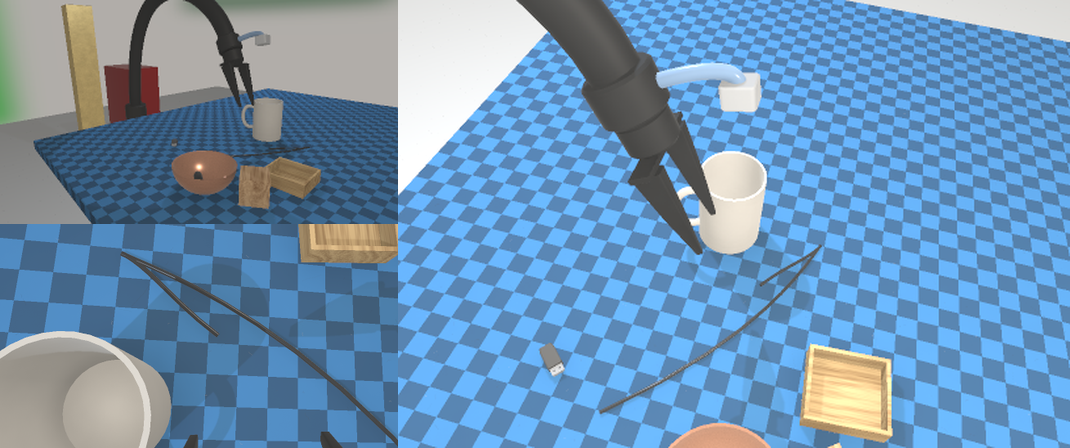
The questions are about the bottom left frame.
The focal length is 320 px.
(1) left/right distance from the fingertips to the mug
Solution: 13.7 cm left
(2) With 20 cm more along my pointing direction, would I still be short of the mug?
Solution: no
